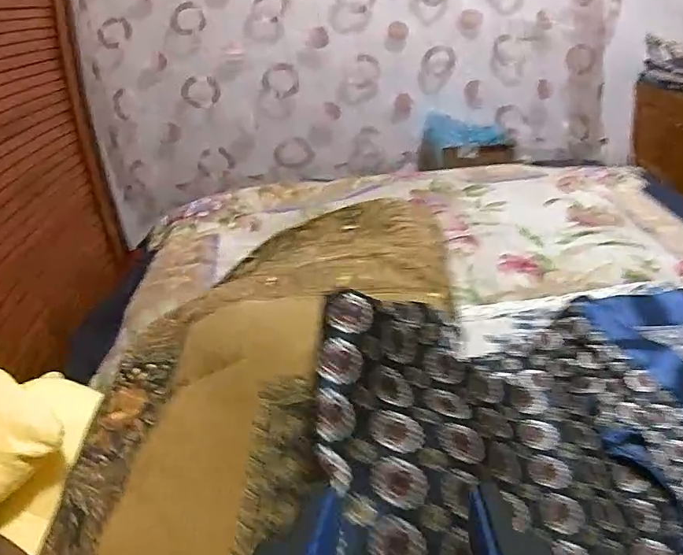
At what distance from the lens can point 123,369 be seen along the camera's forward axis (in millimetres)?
251

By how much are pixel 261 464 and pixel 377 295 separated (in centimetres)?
9.9

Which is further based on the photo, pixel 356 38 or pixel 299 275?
pixel 356 38

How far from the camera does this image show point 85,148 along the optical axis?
968 mm

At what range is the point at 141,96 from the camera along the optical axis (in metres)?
1.768

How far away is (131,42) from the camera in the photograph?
165.3 cm

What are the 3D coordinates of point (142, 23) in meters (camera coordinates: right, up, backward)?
(-0.804, 1.038, -1.623)

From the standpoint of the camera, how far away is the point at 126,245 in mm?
1136

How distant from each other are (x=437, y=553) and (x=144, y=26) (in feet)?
6.714

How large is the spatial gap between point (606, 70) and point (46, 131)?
2.113 meters

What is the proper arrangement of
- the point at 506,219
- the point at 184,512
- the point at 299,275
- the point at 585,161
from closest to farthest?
the point at 184,512
the point at 299,275
the point at 506,219
the point at 585,161

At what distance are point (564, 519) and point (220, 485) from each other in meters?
0.122

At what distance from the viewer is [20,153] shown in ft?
2.348

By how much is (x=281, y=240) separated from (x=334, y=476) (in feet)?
0.723

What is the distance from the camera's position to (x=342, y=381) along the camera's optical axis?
14.7 centimetres

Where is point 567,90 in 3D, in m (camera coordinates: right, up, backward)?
(0.934, 0.858, -1.842)

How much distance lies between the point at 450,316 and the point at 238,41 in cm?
184.1

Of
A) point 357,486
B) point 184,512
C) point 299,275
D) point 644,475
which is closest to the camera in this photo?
point 357,486

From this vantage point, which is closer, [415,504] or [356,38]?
[415,504]

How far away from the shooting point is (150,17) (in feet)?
5.306

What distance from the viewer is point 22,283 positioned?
697 mm

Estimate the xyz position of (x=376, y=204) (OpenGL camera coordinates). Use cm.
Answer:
(2.3, 5.0, -32.7)

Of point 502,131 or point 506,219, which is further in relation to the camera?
point 502,131
